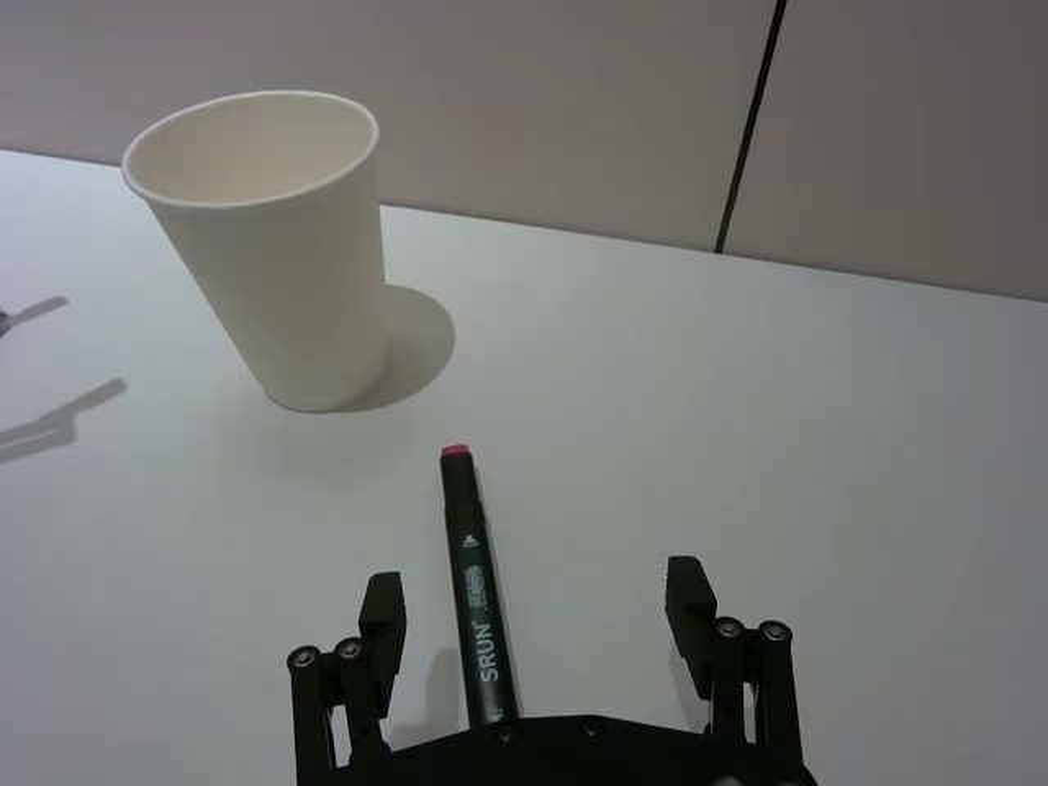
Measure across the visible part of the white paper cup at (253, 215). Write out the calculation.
True size ≈ 12.0 cm
Opposite edges: (248, 94), (260, 385)
Apparent size = sqrt((260 - 248)^2 + (385 - 94)^2) = 291 px
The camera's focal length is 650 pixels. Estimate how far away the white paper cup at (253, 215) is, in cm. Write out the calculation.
Depth = focal length * true size / apparent size = 650 * 12.0 / 291 = 26.8 cm
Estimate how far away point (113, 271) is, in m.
0.362
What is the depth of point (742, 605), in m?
0.230
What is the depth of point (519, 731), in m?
0.107
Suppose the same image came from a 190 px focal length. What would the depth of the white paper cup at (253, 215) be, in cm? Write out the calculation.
Depth = focal length * true size / apparent size = 190 * 12.0 / 291 = 7.8 cm
